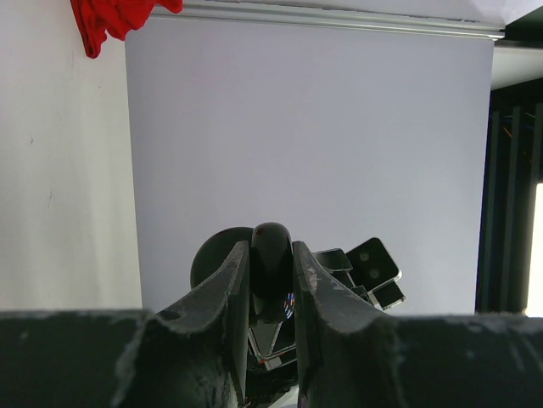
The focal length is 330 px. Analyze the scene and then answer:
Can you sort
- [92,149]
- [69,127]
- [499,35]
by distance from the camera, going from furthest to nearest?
[499,35] → [92,149] → [69,127]

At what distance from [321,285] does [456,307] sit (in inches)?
39.90

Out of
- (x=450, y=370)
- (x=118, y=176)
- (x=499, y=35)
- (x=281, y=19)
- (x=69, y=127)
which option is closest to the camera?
(x=450, y=370)

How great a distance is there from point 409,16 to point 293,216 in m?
0.553

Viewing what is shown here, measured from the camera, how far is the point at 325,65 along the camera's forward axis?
30.60 inches

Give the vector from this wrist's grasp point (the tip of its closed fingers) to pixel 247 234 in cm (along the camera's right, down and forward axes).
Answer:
(-1.2, -0.4, 1.5)

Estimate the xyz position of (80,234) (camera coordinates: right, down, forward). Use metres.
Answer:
(-0.230, 0.036, 0.385)

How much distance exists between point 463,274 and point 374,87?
574 mm

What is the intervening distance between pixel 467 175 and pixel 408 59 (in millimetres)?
346

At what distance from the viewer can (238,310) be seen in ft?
0.249

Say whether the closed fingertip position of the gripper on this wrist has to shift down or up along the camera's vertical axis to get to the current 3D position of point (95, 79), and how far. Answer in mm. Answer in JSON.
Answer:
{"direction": "up", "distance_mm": 193}

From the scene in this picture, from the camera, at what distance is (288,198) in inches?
31.49

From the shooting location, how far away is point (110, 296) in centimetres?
48.9

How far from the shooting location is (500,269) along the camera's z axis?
2522 millimetres

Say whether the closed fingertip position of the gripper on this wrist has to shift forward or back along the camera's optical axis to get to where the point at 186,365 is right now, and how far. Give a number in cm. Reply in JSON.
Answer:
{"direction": "back", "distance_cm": 10.9}

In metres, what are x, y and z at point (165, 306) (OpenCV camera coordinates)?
(-0.263, 0.243, 0.777)

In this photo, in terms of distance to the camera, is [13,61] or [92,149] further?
[92,149]

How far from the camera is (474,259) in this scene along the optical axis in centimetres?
92.4

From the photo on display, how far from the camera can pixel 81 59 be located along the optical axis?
0.408 meters

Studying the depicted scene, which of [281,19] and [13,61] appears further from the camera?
[281,19]

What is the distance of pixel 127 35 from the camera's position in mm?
691

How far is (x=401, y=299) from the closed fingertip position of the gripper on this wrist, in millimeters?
196

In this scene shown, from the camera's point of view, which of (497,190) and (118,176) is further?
(497,190)

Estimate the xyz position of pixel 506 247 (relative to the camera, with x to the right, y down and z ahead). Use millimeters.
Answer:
(1717, 333, 2450)

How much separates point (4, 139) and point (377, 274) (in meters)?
0.320

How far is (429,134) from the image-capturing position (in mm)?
850

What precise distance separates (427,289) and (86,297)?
831 millimetres
